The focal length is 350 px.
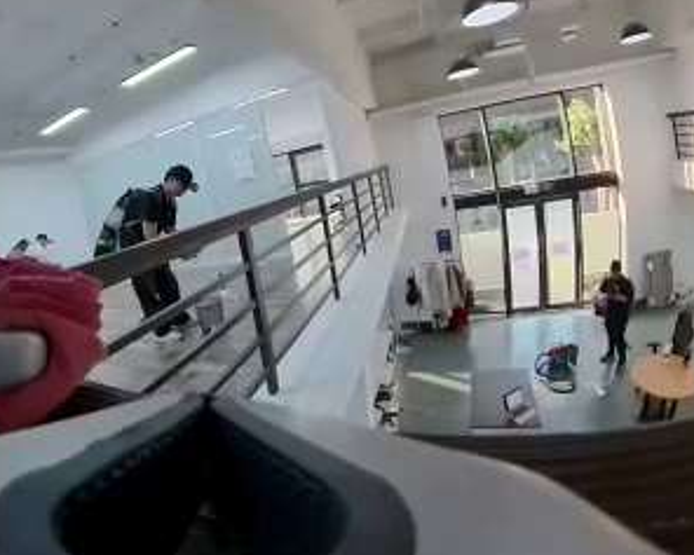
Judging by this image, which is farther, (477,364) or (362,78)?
(477,364)

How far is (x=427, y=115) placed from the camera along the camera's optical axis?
22.197ft

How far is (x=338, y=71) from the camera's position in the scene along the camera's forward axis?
355.3 cm

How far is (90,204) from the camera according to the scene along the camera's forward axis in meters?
5.098

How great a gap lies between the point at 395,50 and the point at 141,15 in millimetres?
4810

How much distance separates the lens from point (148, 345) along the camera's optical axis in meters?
2.581

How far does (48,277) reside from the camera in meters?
0.133

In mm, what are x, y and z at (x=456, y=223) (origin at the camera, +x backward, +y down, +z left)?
(-7369, -1025, -2192)

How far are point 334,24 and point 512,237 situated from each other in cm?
546.7

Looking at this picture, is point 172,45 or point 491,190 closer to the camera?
point 172,45

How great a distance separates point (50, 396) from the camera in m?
0.129

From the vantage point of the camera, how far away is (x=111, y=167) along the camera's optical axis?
483.5 centimetres

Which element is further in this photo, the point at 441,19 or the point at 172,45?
the point at 441,19

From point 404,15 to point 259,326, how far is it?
583.5cm

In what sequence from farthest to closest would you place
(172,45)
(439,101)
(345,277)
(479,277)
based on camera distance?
(479,277), (439,101), (172,45), (345,277)

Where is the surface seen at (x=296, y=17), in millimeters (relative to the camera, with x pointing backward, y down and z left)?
(-2202, -1892, 239)

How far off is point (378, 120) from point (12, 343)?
7.499 meters

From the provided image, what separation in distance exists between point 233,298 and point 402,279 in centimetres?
492.6

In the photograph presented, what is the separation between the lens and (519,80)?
608.2 cm

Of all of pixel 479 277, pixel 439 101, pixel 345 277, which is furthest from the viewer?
pixel 479 277

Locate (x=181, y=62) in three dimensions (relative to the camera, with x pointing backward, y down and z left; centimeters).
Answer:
(-437.4, -334.3, 233.4)

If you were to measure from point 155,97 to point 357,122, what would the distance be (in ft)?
11.129

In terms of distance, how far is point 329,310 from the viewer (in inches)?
102.67
